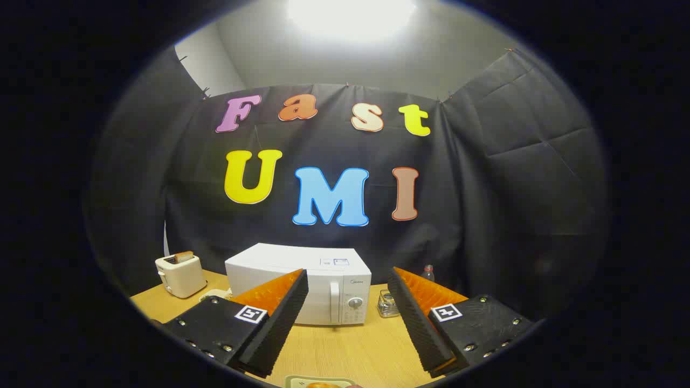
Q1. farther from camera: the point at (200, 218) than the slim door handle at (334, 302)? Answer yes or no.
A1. yes

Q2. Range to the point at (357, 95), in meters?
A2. 0.861 m, roughly.

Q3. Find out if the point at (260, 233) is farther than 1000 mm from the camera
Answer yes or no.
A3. no

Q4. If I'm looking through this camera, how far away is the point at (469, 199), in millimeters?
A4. About 703 mm.

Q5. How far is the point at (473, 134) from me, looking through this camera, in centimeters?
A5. Roughly 69.0 cm from the viewpoint.

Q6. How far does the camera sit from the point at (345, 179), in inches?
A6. About 30.9 in.

